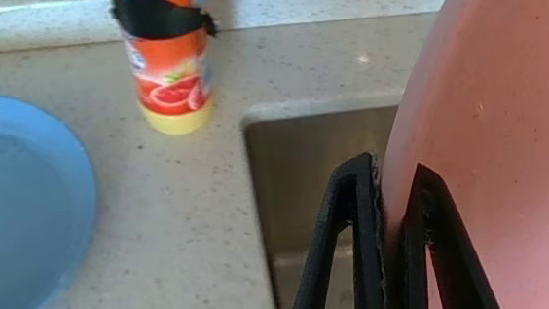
[INFO] viewer distance to the point at (231, 254): 43.3 cm
[INFO] the point at (221, 79) depth from viewpoint: 55.3 cm
[INFO] depth to the point at (69, 13): 55.3 cm
[INFO] the point at (226, 120) depth estimate: 52.4 cm
[INFO] the point at (179, 196) z-depth: 47.2 cm
[INFO] farther item, the point at (148, 10) vs the point at (260, 107): the point at (260, 107)
